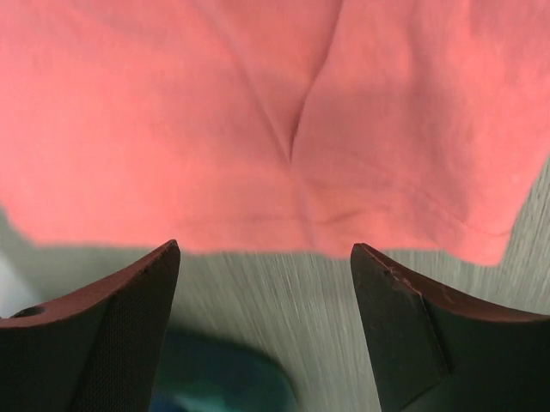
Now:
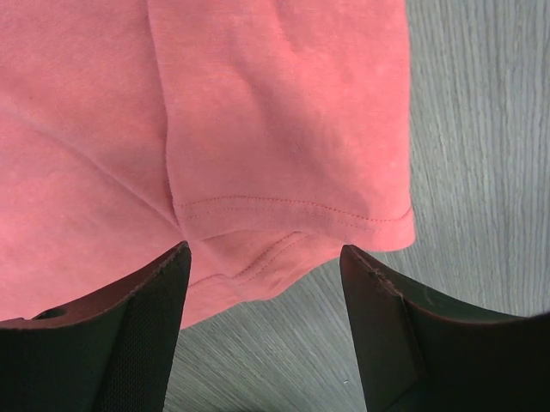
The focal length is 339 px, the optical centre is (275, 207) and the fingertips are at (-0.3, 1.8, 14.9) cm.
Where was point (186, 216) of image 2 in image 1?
[301, 153]
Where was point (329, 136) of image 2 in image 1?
[465, 128]
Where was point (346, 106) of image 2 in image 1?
[496, 104]
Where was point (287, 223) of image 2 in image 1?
[383, 196]
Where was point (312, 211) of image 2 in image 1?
[411, 194]
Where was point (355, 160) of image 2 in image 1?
[479, 159]
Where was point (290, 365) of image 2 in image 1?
[320, 328]
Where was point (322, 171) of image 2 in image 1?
[441, 159]
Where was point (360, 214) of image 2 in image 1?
[458, 214]
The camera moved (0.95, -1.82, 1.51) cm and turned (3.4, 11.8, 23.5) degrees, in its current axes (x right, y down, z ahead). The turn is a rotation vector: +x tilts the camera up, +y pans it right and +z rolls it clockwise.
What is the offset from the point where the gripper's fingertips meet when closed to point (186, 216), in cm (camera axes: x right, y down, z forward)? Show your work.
In image 1: (301, 153)
Lens distortion: small
Corrected for the turn = (301, 153) rotated by (-3.4, -11.8, -23.5) degrees = (213, 181)
Shift in y = 181 - 216 = -35 px
Pixels from centre = 181 - 207 = -26 px
Depth = (focal length * move down - pixels from centre * move ahead) / shift = (339 * (-1.82) - (-26) * 1.51) / (-35) = (-616.98 - (-39.26)) / (-35) = -577.72 / (-35) = 16.5 cm
Right of the camera = (x - centre x) * depth / focal length = (186 - 275) * 16.5 / 339 = -4.3 cm
Down from the camera = (y - centre y) * depth / focal length = (216 - 207) * 16.5 / 339 = 0.4 cm
Offset = (right, down, depth) - fingertips = (-4.3, 0.4, 16.5) - (-0.3, 1.8, 14.9) = (-4.0, -1.4, 1.6) cm
Would the fingertips close on that exact spot? no
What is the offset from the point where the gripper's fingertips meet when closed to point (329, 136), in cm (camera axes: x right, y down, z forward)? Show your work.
In image 1: (465, 128)
Lens distortion: small
Corrected for the turn = (465, 128) rotated by (-3.4, -11.8, -23.5) degrees = (344, 104)
Shift in y = 104 - 136 = -32 px
Pixels from centre = 104 - 207 = -103 px
Depth = (focal length * move down - pixels from centre * move ahead) / shift = (339 * (-1.82) - (-103) * 1.51) / (-32) = (-616.98 - (-155.53)) / (-32) = -461.45 / (-32) = 14.4 cm
Right of the camera = (x - centre x) * depth / focal length = (329 - 275) * 14.4 / 339 = 2.3 cm
Down from the camera = (y - centre y) * depth / focal length = (136 - 207) * 14.4 / 339 = -3.0 cm
Offset = (right, down, depth) - fingertips = (2.3, -3.0, 14.4) - (-0.3, 1.8, 14.9) = (2.6, -4.8, -0.5) cm
Would the fingertips close on that exact spot? no
